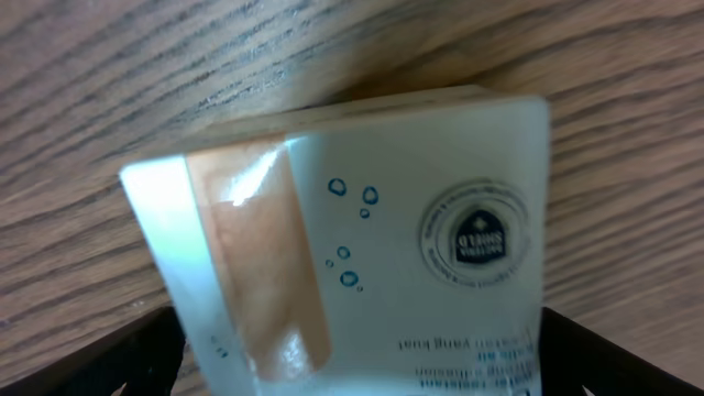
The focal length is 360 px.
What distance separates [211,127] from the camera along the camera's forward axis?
96mm

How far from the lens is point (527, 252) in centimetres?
6.8

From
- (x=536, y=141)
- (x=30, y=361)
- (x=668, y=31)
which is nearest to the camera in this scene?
(x=536, y=141)

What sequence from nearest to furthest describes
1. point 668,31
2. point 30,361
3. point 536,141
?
point 536,141
point 668,31
point 30,361

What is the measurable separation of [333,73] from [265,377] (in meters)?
0.076

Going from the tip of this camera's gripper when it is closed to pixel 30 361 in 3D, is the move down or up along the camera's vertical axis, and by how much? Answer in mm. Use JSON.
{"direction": "down", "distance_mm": 22}

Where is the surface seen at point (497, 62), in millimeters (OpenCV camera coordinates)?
(39, -35, 93)

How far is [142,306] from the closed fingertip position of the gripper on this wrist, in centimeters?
7.0

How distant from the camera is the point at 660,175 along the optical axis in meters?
0.104

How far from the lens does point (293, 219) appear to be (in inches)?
2.68

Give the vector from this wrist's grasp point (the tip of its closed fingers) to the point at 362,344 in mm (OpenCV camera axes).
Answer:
(3, -3, -18)

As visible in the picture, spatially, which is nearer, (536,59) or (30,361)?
(536,59)

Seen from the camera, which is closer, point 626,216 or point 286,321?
point 286,321

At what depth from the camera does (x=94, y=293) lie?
0.113m

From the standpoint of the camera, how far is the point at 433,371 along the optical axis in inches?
3.07

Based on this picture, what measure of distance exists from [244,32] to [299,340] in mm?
75

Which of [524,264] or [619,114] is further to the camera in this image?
[619,114]

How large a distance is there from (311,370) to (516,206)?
0.183ft

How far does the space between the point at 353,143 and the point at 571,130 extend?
72 mm

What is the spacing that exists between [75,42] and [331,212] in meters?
0.081

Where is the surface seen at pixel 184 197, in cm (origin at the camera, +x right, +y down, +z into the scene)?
(-3.1, 0.0, 6.7)

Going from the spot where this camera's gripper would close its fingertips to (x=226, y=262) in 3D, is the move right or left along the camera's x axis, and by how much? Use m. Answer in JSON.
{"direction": "left", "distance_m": 0.024}

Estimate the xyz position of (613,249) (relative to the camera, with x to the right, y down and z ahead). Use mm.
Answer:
(84, 17, 112)

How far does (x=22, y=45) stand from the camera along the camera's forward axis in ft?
0.294

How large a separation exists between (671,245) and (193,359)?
0.162m

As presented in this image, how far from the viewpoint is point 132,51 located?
91 mm

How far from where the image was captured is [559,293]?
0.117 metres
